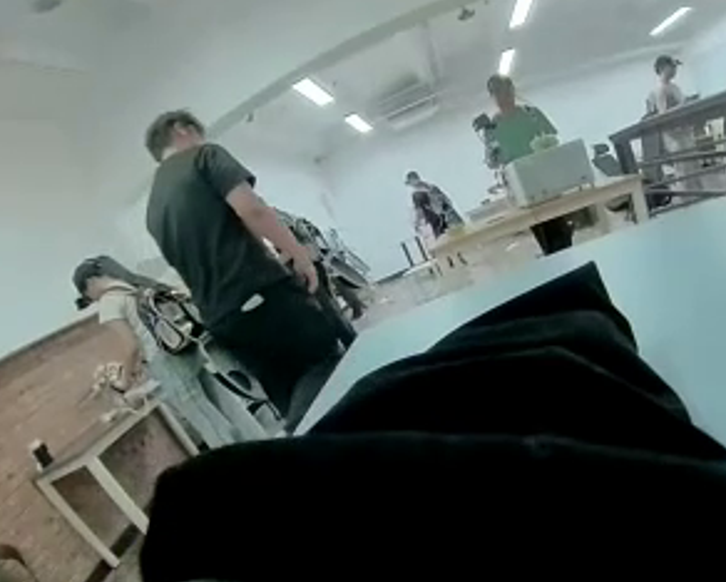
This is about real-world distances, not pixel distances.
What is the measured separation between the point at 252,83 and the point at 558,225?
2302mm

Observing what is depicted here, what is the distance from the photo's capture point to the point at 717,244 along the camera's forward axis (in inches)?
13.31

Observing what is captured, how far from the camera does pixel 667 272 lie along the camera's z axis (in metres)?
0.331

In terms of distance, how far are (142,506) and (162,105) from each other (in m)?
2.813

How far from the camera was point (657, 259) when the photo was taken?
381 millimetres

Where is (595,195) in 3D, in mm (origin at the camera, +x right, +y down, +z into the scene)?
(1135, -536, 1681)

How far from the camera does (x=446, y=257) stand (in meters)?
2.050

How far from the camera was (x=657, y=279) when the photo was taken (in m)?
0.328

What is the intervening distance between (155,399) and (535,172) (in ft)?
8.053

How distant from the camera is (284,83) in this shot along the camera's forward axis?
98.76 inches

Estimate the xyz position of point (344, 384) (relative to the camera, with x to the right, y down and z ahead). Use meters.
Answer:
(-0.027, 0.119, 0.484)

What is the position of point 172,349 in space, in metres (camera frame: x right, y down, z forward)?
(-0.879, 0.237, 1.706)

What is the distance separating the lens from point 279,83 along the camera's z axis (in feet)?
8.142

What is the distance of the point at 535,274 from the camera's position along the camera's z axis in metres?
0.553

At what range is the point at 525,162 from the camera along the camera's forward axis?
1.867 meters
